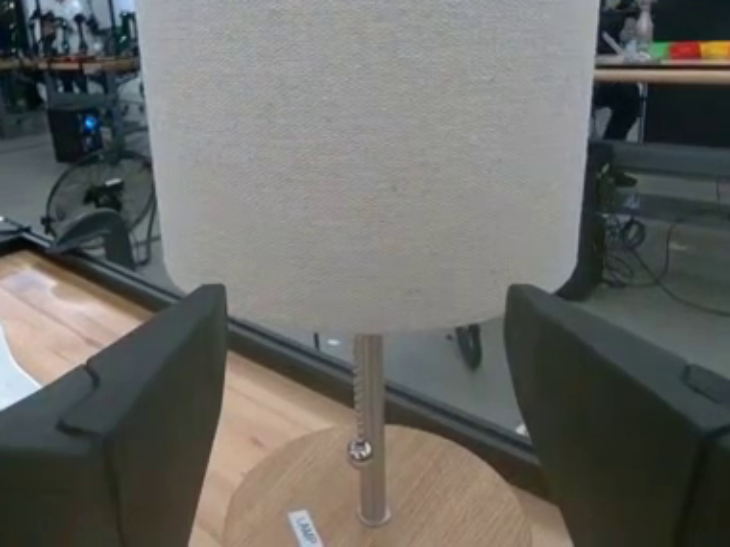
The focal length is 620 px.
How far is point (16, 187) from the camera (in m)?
3.29
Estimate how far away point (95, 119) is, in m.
4.01
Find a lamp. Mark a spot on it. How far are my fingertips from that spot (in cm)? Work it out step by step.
Where the fingertips would meet: pixel (376, 310), depth ≈ 10.9 cm
Lamp: pixel (369, 31), depth ≈ 17.4 cm
Forward = object depth - fingertip depth = 17.4 - 10.9 = 6.5 cm
Right of the fingertips ≈ 0.4 cm
Down from the fingertips ≈ -6.7 cm
Distance = √(forward² + right² + down²) = √(6.5² + 0.4² + (-6.7)²) = 9.3 cm
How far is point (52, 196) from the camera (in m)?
2.73
